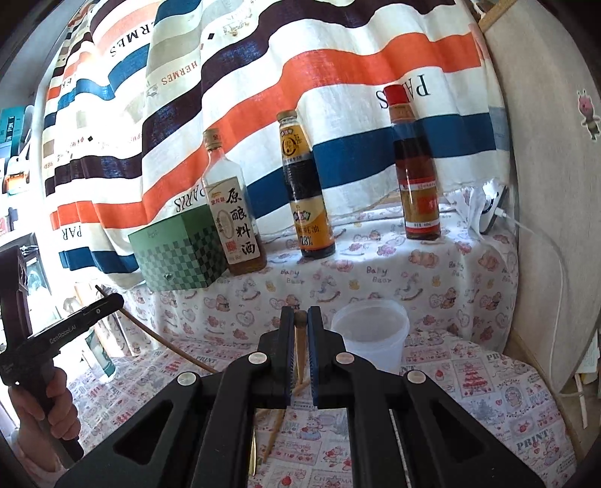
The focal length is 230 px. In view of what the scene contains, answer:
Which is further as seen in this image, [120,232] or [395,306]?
[120,232]

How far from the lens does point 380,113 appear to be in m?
0.319

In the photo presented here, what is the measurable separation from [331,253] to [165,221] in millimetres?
286

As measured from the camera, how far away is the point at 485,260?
0.888ft

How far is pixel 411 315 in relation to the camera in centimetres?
33.1

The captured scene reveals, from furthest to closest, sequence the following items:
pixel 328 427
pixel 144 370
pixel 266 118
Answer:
pixel 144 370
pixel 266 118
pixel 328 427

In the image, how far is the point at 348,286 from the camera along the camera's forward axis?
0.342 meters

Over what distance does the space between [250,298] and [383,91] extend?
16.83 inches

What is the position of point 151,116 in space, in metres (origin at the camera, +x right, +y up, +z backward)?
(-0.292, 0.256, -0.335)

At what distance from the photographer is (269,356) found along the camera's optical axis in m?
0.078

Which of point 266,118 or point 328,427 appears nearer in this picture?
point 328,427

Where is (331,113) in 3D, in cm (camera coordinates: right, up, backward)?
(4.1, 17.5, -27.2)

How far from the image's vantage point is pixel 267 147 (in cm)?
36.8

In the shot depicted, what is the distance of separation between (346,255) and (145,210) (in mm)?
467

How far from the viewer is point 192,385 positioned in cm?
6.0

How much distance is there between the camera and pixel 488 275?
0.915 feet

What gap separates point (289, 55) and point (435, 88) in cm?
21.3
